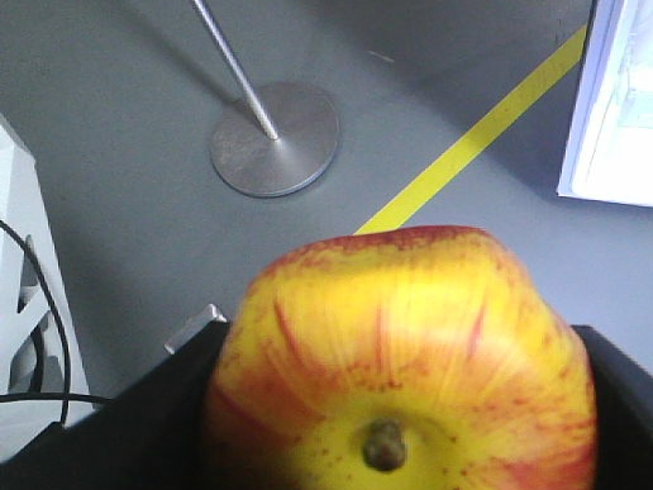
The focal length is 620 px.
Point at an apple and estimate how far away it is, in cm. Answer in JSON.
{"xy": [400, 391], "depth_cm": 8.9}
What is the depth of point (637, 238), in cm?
115.9
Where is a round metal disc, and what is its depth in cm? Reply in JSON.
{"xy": [260, 166], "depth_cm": 130.0}
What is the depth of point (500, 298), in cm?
9.4
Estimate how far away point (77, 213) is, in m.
1.343
